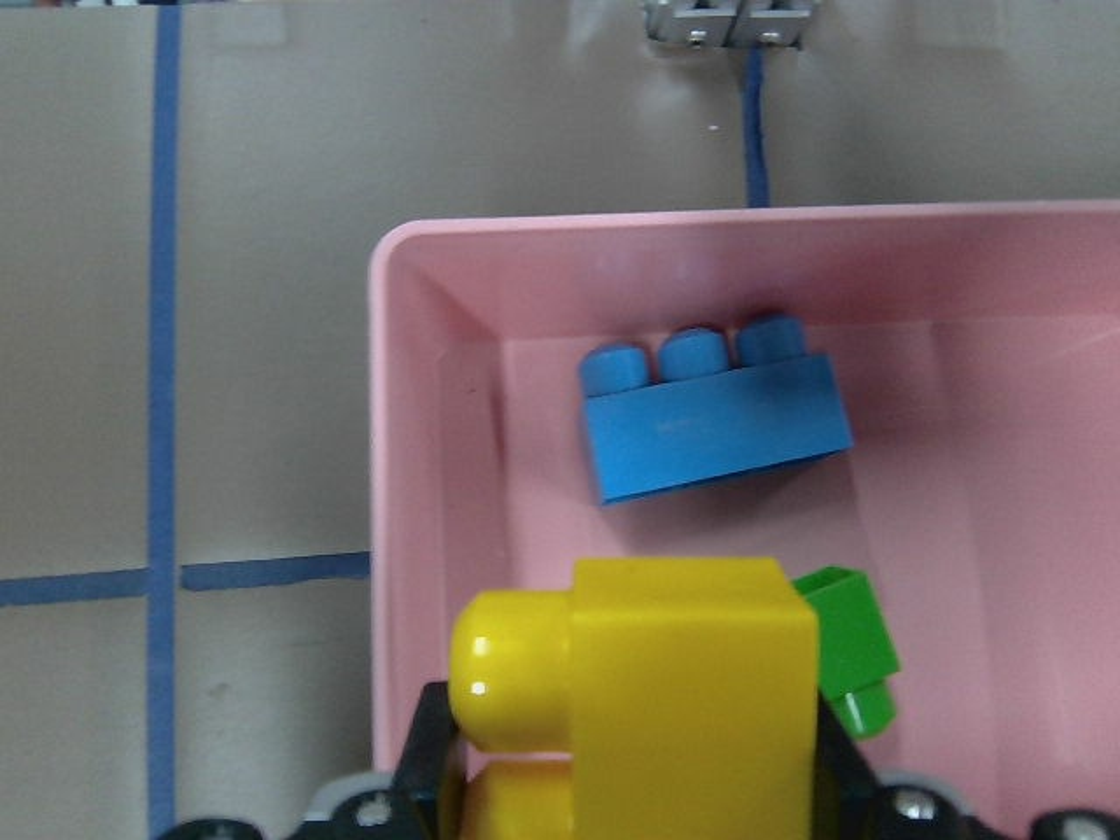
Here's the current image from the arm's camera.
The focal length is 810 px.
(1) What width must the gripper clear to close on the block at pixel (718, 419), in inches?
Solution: 2.3 in
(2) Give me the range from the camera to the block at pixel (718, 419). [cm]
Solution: 30.0 cm
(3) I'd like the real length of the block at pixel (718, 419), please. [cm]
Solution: 9.5 cm
